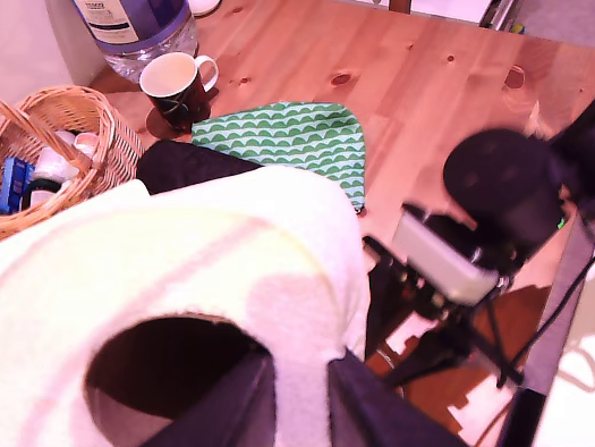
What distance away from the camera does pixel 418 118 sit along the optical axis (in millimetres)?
699

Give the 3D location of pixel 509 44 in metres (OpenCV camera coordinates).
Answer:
(0.296, -0.249, 0.741)

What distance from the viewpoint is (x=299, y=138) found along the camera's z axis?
0.673 metres

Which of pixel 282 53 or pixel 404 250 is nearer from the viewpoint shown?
pixel 404 250

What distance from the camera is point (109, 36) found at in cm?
73.5

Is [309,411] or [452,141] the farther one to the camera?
[452,141]

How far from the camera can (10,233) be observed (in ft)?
1.873

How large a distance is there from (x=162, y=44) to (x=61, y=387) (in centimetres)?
72.6

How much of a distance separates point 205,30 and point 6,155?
0.387 m

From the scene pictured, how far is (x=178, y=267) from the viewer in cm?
11.0

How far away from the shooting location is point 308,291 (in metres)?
0.112

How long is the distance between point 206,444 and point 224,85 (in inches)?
29.99

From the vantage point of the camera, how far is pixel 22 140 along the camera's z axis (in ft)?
2.244

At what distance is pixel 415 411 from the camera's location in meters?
0.091

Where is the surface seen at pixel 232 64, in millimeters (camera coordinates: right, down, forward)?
(-102, -251, 817)

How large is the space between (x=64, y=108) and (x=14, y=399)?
65.1cm

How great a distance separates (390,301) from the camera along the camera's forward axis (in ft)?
1.389

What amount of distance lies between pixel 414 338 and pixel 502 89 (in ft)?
1.221

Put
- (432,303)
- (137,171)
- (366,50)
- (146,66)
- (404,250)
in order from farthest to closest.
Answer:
(366,50) > (146,66) > (137,171) > (432,303) > (404,250)

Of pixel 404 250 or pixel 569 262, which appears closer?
pixel 404 250

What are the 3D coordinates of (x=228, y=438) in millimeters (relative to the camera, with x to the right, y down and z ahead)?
(-11, 35, 83)

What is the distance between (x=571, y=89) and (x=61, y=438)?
734 mm

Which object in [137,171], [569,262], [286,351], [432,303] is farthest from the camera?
[137,171]
